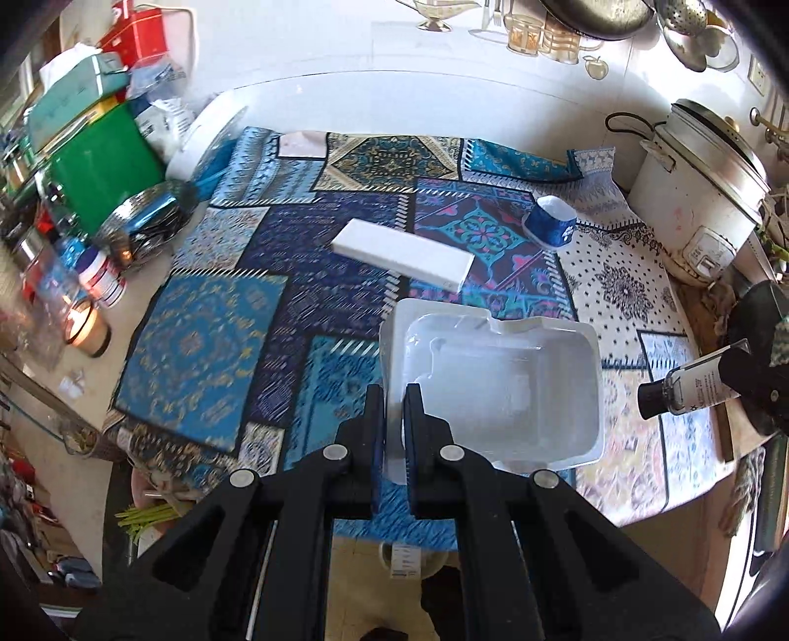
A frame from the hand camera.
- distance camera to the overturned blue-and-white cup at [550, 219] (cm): 33.1
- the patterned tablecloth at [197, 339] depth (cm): 27.9
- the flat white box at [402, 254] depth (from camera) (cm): 32.5
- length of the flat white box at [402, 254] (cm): 15.6
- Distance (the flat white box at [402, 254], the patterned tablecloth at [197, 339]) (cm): 24.6
